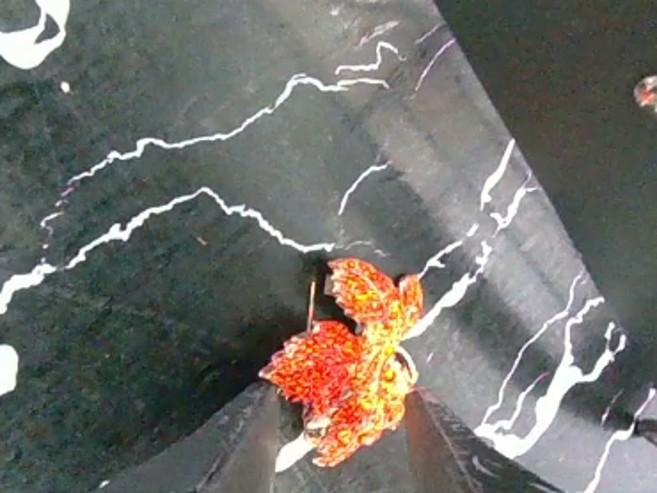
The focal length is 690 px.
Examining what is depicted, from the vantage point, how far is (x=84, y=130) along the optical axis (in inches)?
5.00

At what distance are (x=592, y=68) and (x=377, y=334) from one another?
0.07 m

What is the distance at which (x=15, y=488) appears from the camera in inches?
4.98

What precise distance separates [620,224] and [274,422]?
0.258ft

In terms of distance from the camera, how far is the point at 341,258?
0.512ft

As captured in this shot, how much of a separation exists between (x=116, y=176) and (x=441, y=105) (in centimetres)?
7.7

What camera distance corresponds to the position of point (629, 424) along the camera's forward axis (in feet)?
0.71

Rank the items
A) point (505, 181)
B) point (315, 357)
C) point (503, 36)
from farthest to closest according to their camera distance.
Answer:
point (505, 181) > point (315, 357) > point (503, 36)

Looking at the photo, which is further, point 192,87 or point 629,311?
point 629,311

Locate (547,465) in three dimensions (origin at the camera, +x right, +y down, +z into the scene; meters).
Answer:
(0.065, 0.065, 0.199)

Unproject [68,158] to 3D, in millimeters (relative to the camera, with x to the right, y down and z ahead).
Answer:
(-46, -15, 126)

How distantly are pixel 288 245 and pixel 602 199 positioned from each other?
0.210ft

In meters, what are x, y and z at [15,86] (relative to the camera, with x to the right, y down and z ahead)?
(-0.053, -0.027, 0.121)

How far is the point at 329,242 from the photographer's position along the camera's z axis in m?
0.15

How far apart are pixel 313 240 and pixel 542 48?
6.2cm

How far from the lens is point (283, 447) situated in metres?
0.15

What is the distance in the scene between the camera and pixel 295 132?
147 mm

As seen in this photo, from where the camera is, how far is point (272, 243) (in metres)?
0.15

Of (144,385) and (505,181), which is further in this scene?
(505,181)

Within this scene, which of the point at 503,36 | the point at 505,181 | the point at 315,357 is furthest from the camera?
the point at 505,181

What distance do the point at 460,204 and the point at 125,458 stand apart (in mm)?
97

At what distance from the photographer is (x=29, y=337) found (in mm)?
125
